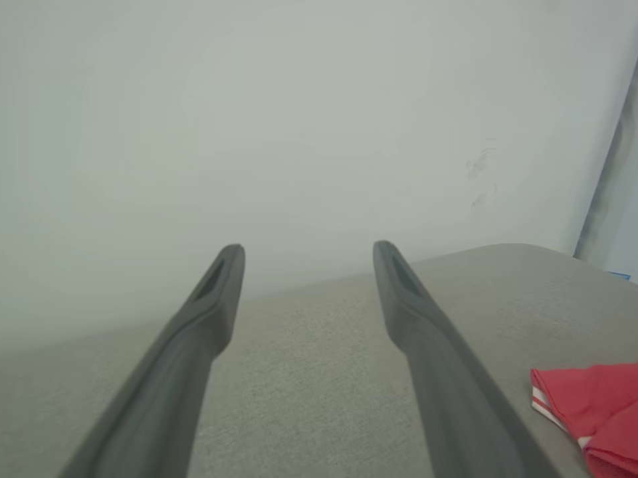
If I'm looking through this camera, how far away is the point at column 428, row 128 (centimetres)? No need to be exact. The depth is 64 cm.
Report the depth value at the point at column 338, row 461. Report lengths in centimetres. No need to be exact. It's 22 cm away.
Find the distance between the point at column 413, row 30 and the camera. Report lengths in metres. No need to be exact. 0.56 m or so.
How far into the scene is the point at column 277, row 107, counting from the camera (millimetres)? It's about 512 mm away.
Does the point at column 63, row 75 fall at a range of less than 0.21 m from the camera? nope
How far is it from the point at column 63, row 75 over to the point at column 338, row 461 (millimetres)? I get 522 mm.
